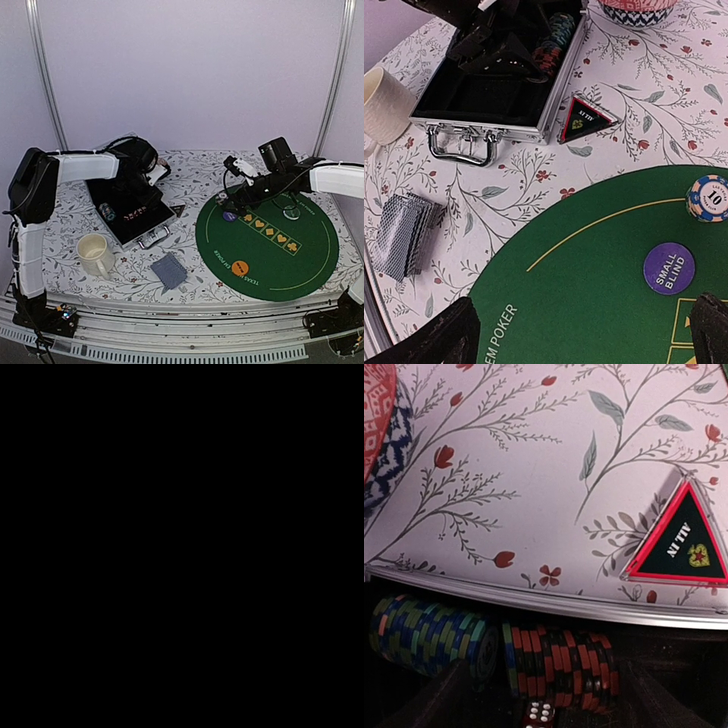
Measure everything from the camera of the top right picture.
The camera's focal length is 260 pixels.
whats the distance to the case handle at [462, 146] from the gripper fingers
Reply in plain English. From the end effector fingertips to the case handle at [462, 146] it is 26.9 centimeters.
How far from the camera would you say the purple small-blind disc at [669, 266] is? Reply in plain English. Looking through the camera, the purple small-blind disc at [669, 266] is about 21.1 centimeters away.
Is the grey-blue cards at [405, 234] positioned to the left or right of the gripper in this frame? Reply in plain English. The grey-blue cards at [405, 234] is positioned to the gripper's left.
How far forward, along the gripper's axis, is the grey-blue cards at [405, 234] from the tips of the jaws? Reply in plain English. Moving straight along its axis, the tool tip reaches the level of the grey-blue cards at [405, 234] after 12.9 centimeters.
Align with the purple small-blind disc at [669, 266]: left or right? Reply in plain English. To reach the purple small-blind disc at [669, 266], the hand has to go right.
